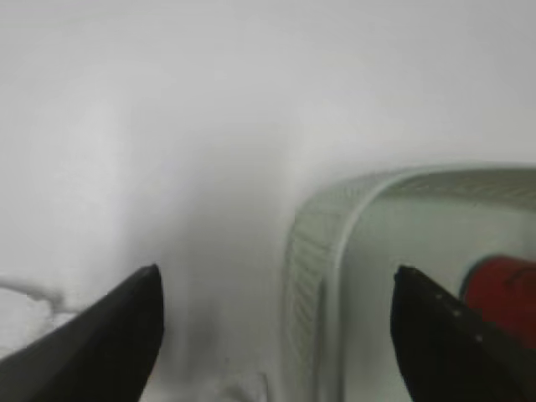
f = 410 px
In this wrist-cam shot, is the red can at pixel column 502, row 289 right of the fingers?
yes
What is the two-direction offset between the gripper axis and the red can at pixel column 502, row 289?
right by 12.6 centimeters, down by 6.0 centimeters
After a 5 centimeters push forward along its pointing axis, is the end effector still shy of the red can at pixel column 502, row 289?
yes
